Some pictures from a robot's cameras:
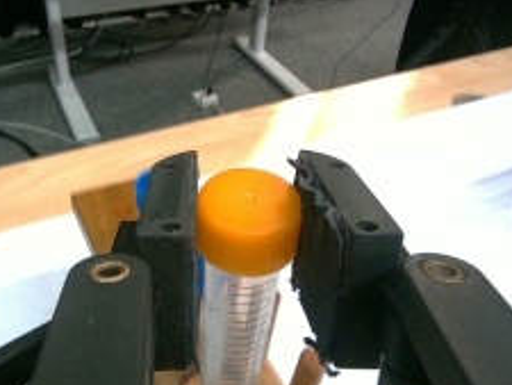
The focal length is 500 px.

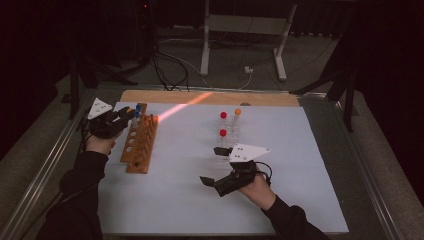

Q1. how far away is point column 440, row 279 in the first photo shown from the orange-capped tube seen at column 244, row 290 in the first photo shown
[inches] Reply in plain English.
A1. Around 1.4 inches.

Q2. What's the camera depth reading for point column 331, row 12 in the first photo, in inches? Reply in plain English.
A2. Roughly 93.6 inches from the viewpoint.

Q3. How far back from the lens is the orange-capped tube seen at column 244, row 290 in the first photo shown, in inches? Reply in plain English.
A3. Roughly 3.6 inches.

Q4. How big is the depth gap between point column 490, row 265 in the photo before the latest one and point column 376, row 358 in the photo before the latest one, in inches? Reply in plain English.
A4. Point column 490, row 265 in the photo before the latest one is 9.5 inches farther back.

